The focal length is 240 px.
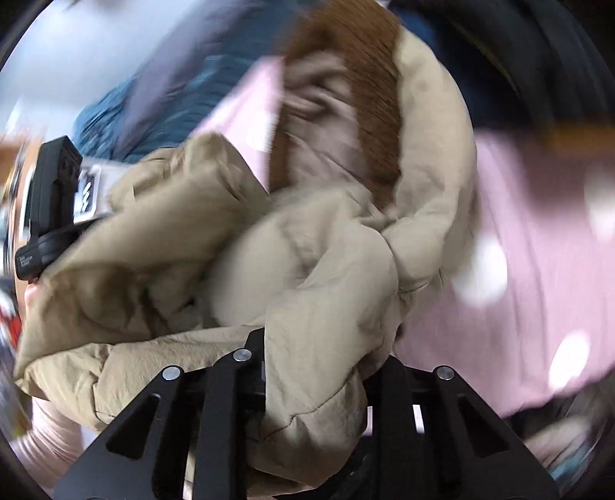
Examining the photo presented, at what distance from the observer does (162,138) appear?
1121mm

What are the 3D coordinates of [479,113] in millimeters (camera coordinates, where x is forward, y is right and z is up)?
(175, 186, 148)

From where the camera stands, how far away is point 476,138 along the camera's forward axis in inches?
7.31

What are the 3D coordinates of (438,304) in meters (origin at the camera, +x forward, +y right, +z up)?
(0.218, 0.137, -0.057)

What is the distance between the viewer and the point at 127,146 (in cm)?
105.4

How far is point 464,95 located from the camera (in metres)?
0.176

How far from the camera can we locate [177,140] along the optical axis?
46.73 inches

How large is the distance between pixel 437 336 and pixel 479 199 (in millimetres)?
150

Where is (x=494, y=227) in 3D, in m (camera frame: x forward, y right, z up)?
(0.183, 0.186, 0.023)

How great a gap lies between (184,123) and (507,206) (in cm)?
141.0

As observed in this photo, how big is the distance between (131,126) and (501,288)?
1578mm

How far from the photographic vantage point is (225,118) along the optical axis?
0.419 m

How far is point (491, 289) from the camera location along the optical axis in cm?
18.6

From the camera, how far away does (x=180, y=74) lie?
680 mm

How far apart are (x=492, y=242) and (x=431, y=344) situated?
12.6 cm

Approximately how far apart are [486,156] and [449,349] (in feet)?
0.687

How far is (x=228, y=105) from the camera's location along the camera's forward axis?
418 mm
